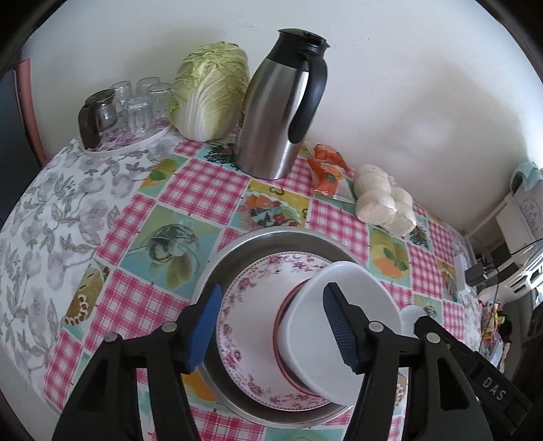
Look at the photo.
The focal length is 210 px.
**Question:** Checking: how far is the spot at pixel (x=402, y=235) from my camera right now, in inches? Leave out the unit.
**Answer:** 15.5

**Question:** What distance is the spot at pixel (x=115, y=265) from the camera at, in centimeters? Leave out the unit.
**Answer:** 22.6

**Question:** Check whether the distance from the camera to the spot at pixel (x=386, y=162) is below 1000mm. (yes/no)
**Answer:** Yes

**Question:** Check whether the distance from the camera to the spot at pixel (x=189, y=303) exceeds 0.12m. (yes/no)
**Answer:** Yes

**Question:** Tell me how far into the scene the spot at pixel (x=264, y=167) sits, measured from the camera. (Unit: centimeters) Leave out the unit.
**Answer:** 36.5

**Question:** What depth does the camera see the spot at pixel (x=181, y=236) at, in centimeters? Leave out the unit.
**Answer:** 27.9

